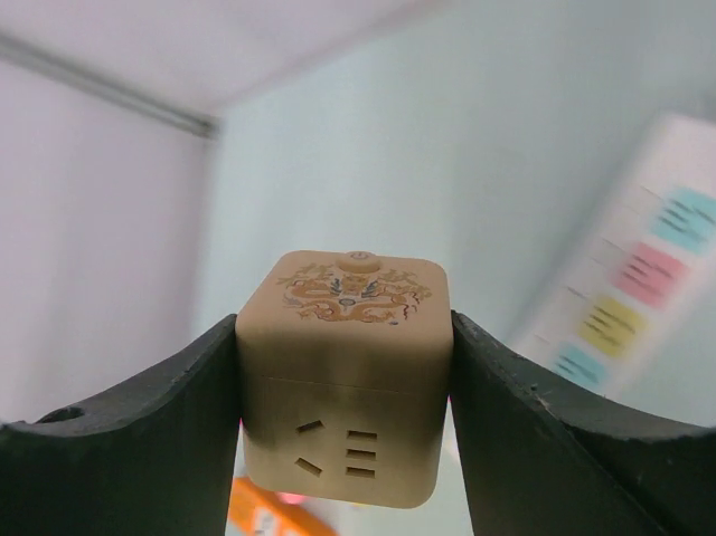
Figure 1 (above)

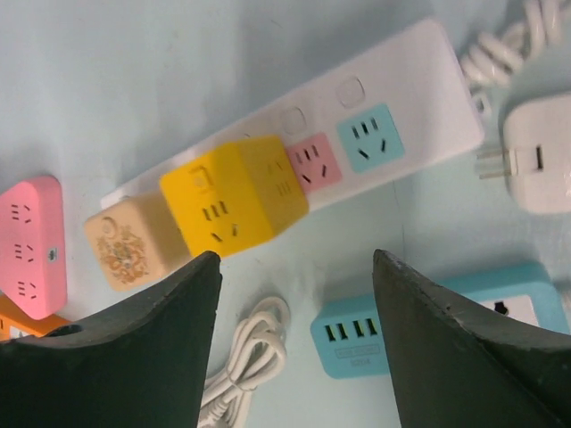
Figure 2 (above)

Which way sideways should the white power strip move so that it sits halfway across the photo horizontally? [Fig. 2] left
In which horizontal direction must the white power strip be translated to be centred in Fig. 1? left
